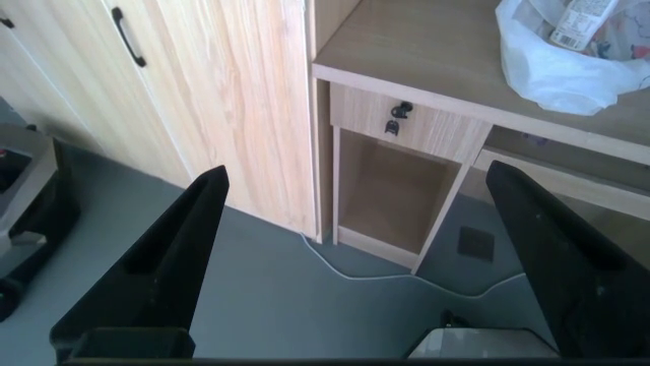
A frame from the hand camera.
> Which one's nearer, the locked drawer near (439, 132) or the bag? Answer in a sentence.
Between the locked drawer near (439, 132) and the bag, the one closer to the camera is the bag.
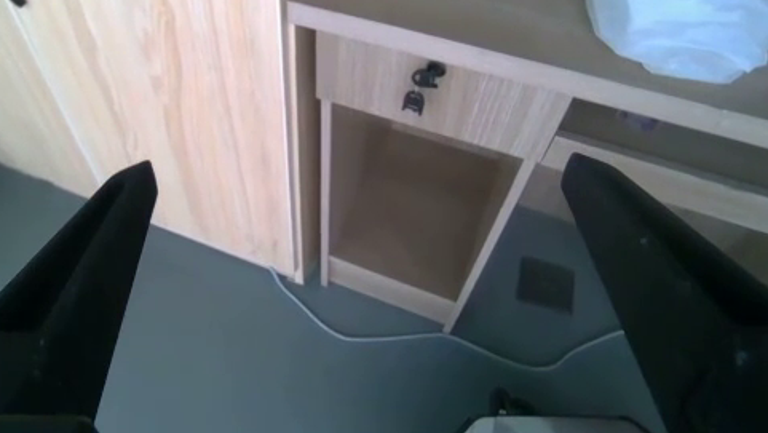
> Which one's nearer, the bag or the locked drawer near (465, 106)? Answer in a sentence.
Between the bag and the locked drawer near (465, 106), the one closer to the camera is the bag.
